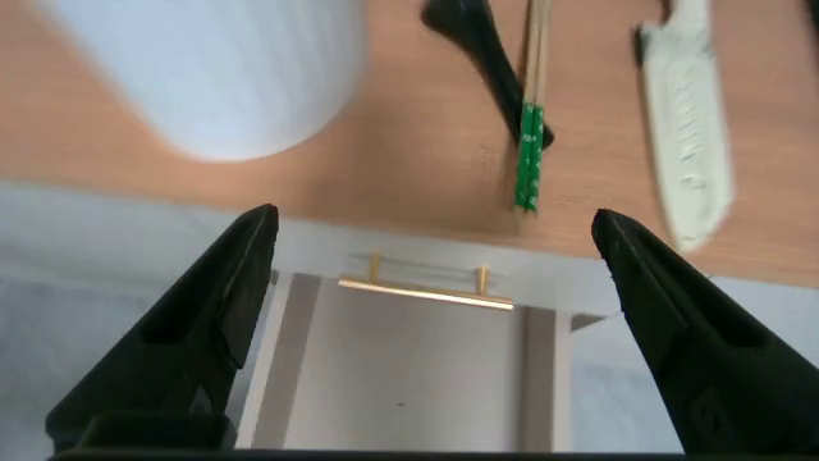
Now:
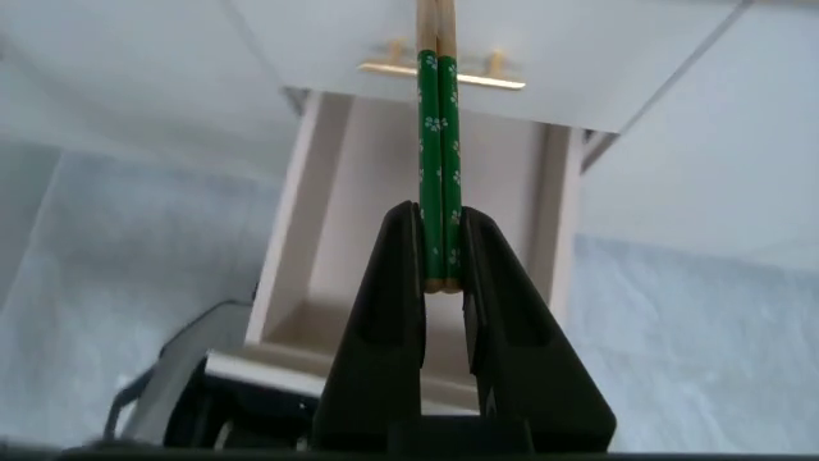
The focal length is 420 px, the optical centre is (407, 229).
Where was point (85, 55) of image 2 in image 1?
[28, 238]
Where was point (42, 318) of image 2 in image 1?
out of view
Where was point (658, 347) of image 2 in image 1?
out of view
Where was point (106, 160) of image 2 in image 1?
[55, 287]
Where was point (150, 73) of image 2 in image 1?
[102, 253]
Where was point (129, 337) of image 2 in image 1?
out of view
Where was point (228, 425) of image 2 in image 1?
out of view
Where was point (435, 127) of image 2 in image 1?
moved
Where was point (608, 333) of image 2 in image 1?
out of view
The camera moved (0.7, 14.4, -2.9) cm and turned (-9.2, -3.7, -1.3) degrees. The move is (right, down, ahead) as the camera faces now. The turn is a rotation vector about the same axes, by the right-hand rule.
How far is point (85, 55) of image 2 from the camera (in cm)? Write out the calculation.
Same point in image 1: (28, 238)
Lens distortion: small
Without the rotation = (28, 238) rotated by (9.2, 3.7, 1.3) degrees = (72, 164)
Disparity in y = 164 - 55 = 109 px
Pixels from centre = 164 - 229 = -65 px
Depth = (focal length * move down - pixels from centre * move ahead) / disparity = (420 * 14.4 - (-65) * (-2.9)) / 109 = (6048 - 188.5) / 109 = 5859.5 / 109 = 53.8 cm
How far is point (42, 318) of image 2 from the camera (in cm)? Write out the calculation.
Same point in image 1: out of view, so can't triangulate
Estimated depth: about 110.0 cm
